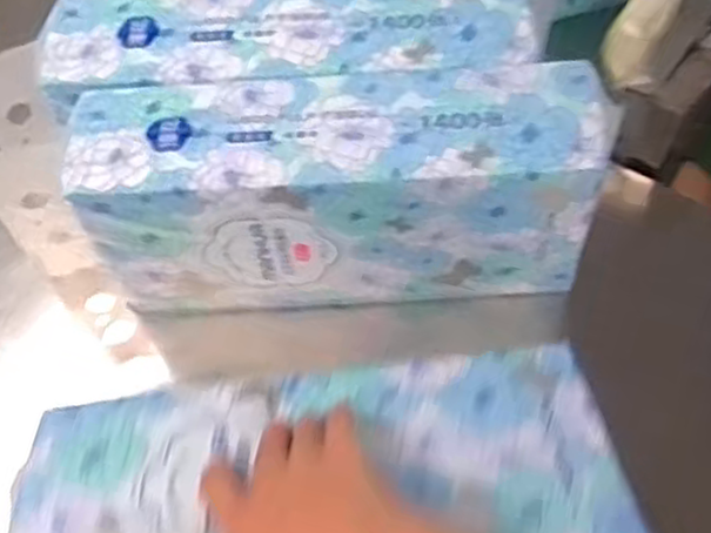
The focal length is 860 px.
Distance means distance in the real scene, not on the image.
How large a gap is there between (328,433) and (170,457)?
0.10m

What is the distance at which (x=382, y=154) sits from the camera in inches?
20.83

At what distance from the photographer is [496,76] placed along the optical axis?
556 mm

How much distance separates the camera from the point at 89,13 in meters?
0.61

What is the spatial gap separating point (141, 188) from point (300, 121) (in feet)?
0.35

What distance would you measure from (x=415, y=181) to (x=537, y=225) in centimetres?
9.9

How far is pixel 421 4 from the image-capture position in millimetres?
592

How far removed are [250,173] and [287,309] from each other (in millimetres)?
170

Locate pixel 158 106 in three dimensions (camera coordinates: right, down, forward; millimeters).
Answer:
(-130, -105, 563)

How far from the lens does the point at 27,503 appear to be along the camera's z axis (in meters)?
0.48

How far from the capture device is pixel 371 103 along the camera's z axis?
0.55 metres

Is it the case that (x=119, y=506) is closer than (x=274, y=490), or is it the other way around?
(x=274, y=490)

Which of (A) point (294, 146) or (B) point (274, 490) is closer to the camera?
(B) point (274, 490)

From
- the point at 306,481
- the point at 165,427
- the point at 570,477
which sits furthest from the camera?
the point at 165,427

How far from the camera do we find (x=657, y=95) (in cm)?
66.9

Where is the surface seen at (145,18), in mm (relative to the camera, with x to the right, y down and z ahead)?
(-147, -174, 601)

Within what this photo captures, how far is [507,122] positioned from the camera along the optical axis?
1.764 feet

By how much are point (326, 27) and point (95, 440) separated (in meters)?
0.31

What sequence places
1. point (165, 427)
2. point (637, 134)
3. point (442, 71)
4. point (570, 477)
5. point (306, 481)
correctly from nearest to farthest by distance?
1. point (306, 481)
2. point (570, 477)
3. point (165, 427)
4. point (442, 71)
5. point (637, 134)

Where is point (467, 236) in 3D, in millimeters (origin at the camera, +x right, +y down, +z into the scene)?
(75, -20, 577)

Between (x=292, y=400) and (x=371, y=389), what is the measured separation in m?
0.05

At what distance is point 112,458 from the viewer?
0.50m

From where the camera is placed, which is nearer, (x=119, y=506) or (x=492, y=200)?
(x=119, y=506)
